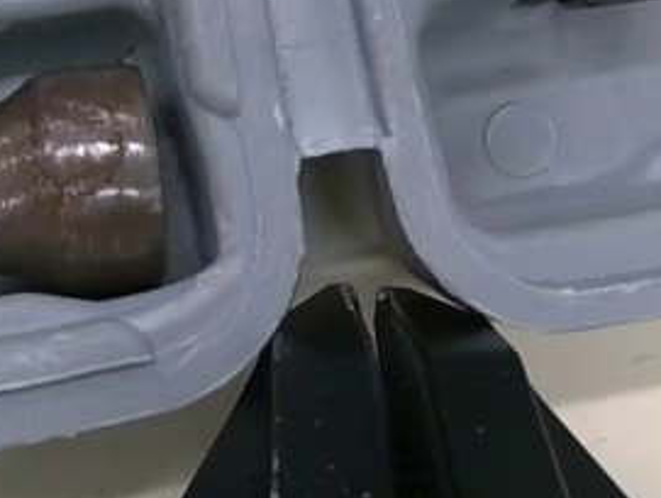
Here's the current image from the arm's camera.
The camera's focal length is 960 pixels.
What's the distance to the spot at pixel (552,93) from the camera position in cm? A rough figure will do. The depth is 11 cm.
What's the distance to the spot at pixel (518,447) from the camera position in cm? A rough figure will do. The depth is 7 cm.
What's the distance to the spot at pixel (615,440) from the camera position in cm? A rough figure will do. The depth is 11 cm.
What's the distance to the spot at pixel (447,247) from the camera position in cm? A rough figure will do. The depth is 8 cm.
